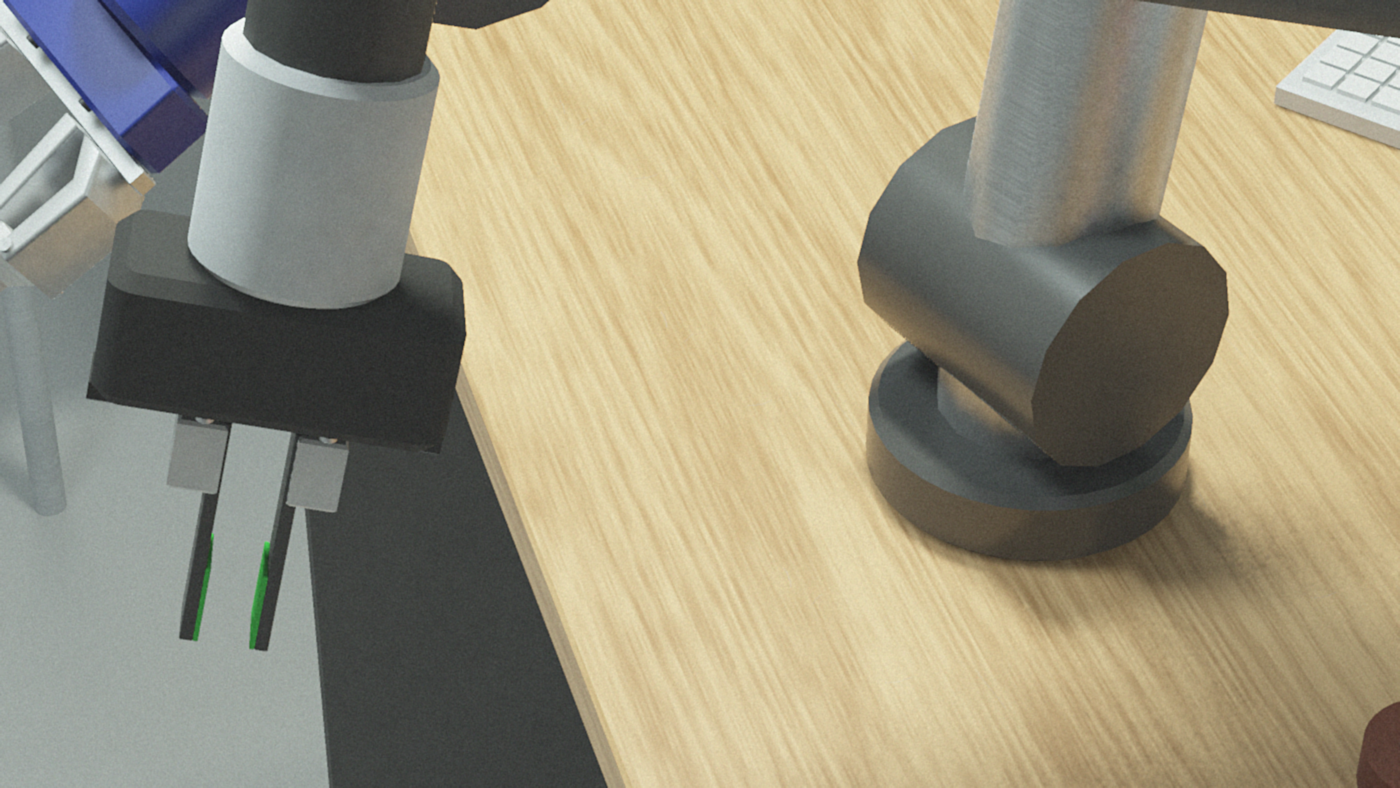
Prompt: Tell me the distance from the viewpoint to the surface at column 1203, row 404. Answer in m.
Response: 1.41m

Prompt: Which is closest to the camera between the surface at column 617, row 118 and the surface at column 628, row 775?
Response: the surface at column 628, row 775

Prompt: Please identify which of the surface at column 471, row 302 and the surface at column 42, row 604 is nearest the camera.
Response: the surface at column 471, row 302

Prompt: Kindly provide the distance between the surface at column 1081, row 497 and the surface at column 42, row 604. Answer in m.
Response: 1.49m

